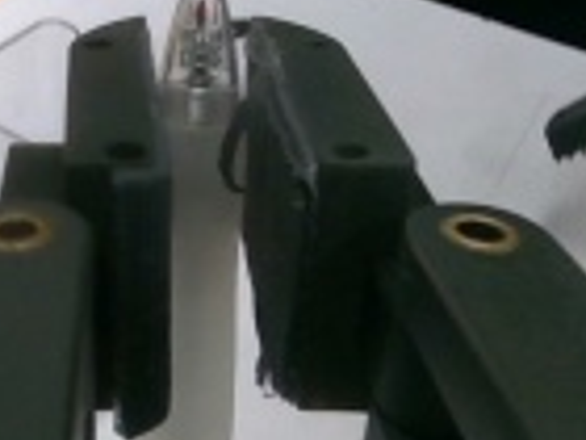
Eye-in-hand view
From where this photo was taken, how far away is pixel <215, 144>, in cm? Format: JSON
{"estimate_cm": 10.1}
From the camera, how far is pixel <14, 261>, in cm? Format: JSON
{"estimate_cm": 7.2}
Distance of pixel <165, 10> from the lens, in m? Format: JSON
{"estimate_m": 0.535}
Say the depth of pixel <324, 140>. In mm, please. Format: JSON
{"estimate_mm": 88}
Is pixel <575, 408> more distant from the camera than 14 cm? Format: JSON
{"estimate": false}
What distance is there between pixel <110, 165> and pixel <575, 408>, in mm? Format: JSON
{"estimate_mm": 43}
